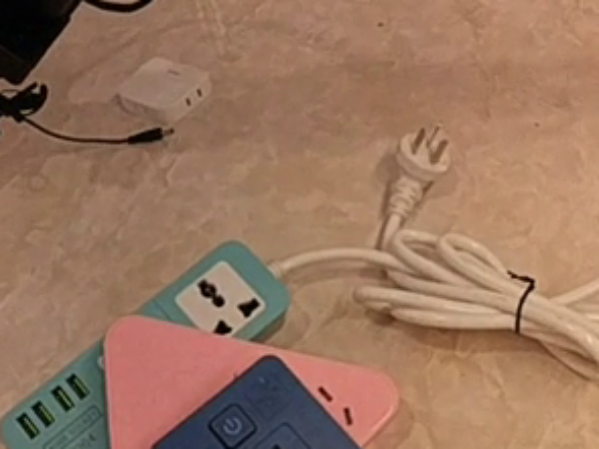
The depth of the spot at pixel (271, 234) is 435 millimeters.
From where the picture was taken, the spot at pixel (384, 88) is about 516 millimeters away.
The spot at pixel (155, 317) is at a depth of 347 millimeters.
The distance from the camera to the spot at pixel (53, 366) comes out to 390 millimeters.
Measured point to point, the spot at pixel (581, 74) and the spot at pixel (384, 88) are 148 millimeters apart.
